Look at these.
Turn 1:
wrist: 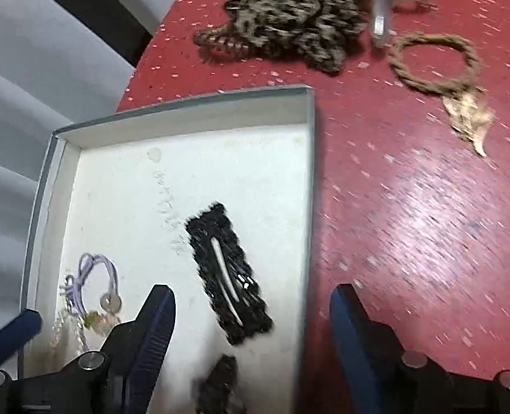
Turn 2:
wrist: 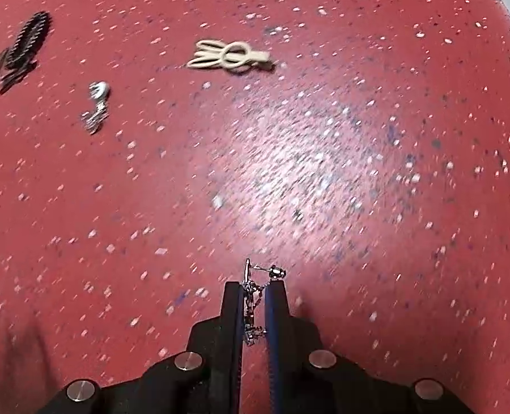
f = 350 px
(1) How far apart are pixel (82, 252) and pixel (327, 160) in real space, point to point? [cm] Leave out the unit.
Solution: 15.9
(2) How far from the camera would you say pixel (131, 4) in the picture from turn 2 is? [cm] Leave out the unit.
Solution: 23.6
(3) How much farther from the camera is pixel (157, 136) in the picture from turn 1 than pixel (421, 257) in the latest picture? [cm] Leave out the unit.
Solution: 8.9
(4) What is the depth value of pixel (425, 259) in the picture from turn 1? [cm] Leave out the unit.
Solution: 17.1
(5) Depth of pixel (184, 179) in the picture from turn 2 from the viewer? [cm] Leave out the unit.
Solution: 19.4
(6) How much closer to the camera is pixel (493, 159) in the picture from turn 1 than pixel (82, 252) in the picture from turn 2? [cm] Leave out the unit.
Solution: 3.4
